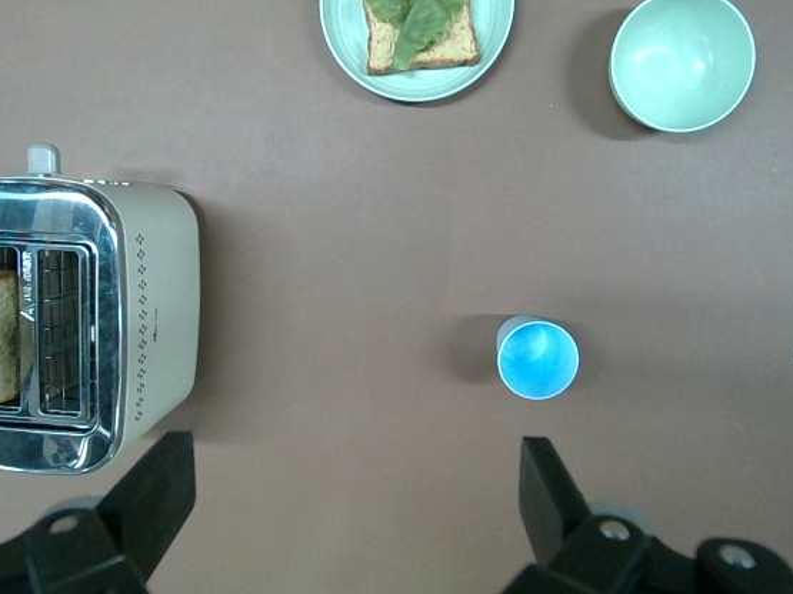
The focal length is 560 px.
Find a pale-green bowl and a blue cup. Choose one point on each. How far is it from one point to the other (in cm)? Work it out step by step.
Pale-green bowl: at (682, 52), depth ≈ 56.4 cm
Blue cup: at (536, 351), depth ≈ 59.0 cm
Gap in the image plane ≈ 34.4 cm
Depth gap = 59.0 - 56.4 = 2.6 cm
Distance = √(gap in the image plane² + depth gap²) = √(34.4² + 2.6²) = 34.5 cm
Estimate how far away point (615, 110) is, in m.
0.587
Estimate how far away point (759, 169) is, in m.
0.584
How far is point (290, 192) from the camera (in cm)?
61.3
